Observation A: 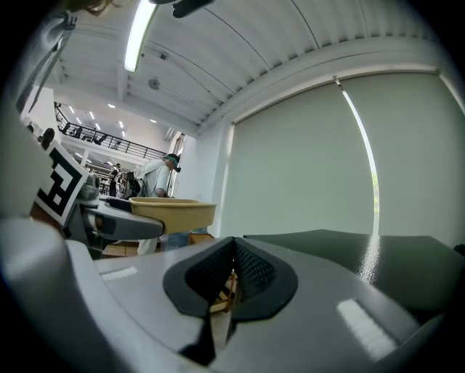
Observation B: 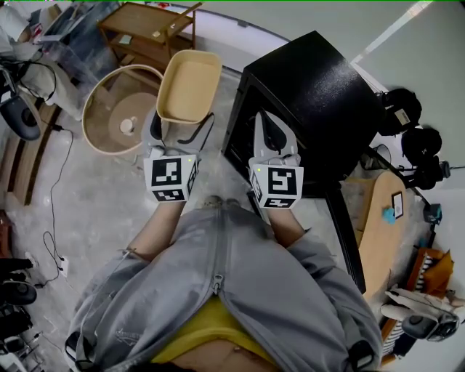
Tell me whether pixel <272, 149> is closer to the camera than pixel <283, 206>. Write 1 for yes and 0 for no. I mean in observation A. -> 0
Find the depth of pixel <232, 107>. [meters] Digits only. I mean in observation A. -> 1.68
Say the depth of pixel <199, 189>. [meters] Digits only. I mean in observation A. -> 1.91
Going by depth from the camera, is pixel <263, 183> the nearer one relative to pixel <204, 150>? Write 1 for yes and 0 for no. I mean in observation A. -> 1
